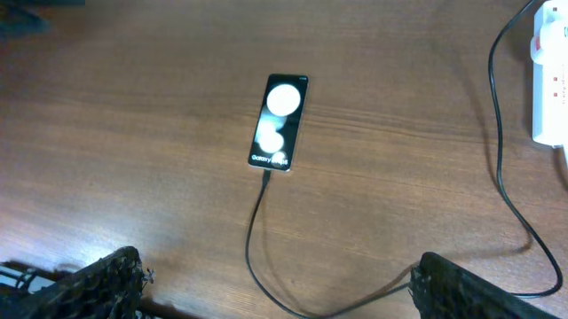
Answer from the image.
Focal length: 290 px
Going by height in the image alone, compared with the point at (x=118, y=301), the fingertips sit higher.
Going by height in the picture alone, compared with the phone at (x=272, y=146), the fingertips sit lower.
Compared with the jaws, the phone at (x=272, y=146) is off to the left.
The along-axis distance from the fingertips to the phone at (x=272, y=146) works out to 36.1cm.
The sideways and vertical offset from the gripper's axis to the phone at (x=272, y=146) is 1.6cm left and 10.5cm down.
